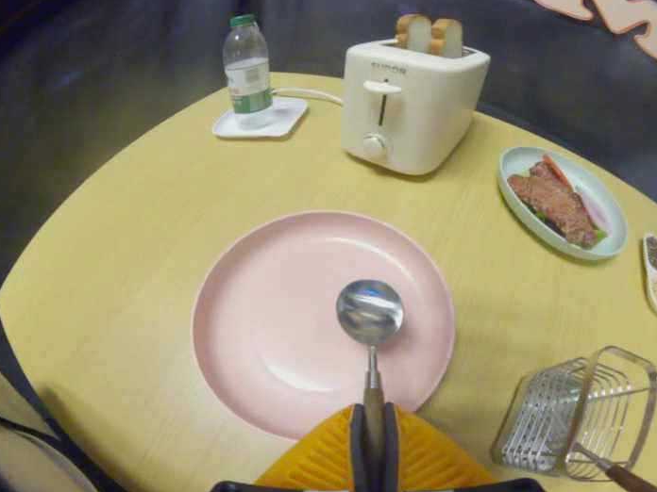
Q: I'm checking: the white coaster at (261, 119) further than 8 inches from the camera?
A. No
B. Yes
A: B.
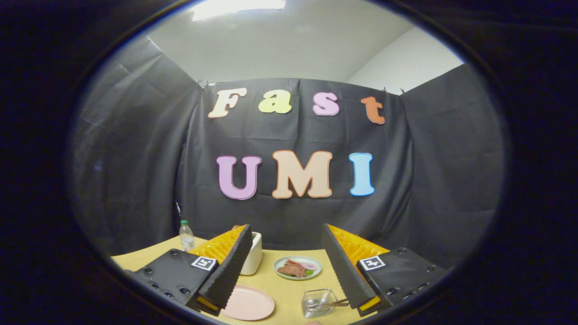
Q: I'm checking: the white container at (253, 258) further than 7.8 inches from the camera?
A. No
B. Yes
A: B.
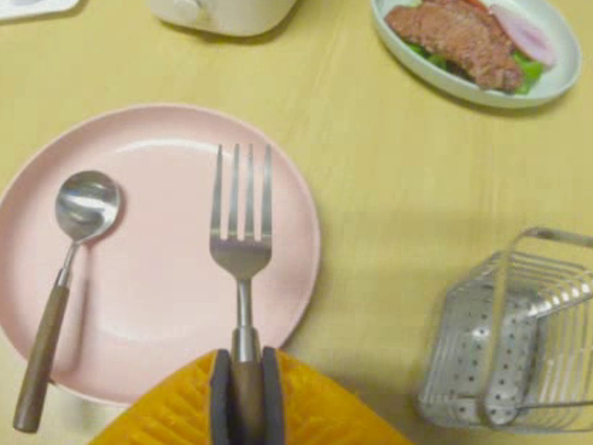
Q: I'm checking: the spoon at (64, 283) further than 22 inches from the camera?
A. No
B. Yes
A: A.
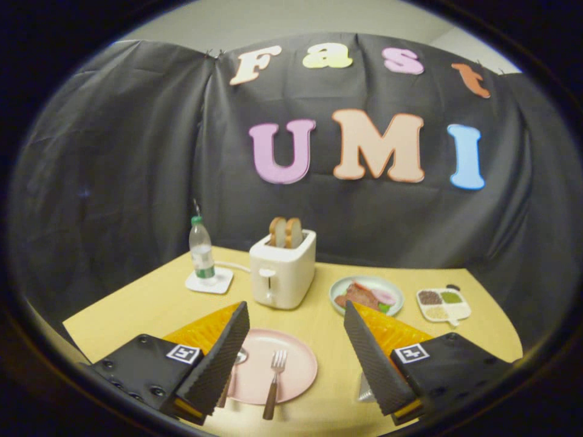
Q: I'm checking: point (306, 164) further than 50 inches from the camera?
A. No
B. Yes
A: A.
